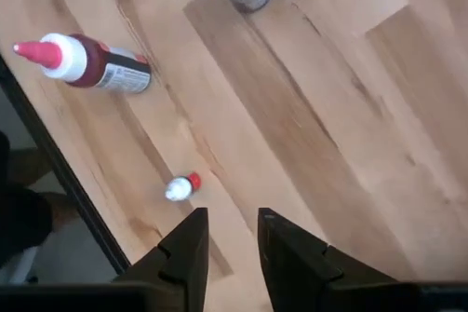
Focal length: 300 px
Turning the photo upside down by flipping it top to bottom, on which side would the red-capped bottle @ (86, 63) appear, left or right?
left
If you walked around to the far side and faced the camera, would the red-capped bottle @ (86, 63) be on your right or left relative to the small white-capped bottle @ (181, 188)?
right
